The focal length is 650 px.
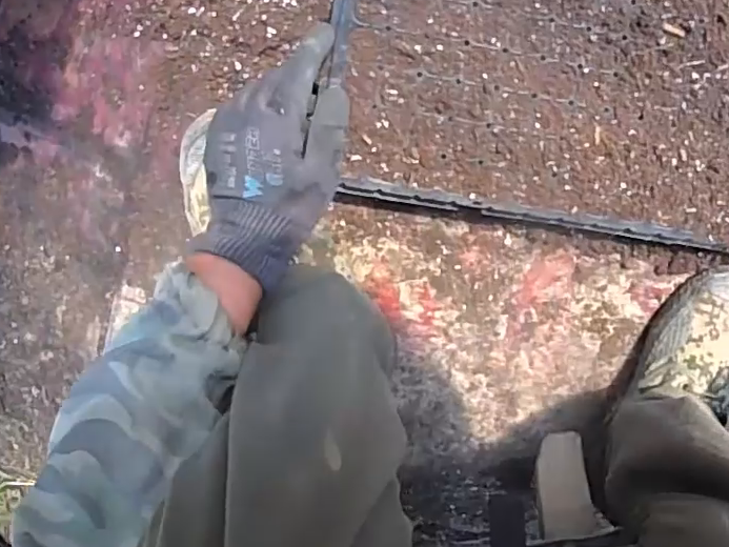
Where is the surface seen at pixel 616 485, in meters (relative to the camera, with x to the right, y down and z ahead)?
(0.178, 0.160, 0.435)

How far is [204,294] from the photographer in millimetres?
361

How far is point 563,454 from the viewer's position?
0.482 meters

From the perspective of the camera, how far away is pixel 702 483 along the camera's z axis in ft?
1.000

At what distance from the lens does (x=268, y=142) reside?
37.6 cm

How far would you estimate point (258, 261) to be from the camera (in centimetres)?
39.2

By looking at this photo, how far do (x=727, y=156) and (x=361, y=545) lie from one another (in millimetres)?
366

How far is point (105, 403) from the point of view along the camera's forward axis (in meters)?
0.323

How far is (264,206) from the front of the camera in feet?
1.260

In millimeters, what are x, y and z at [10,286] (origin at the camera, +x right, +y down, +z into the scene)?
(-340, 16, 546)

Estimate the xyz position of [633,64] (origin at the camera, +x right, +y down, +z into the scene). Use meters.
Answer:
(0.172, -0.139, 0.383)

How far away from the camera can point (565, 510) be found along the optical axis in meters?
0.450

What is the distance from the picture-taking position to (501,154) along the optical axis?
1.373 ft
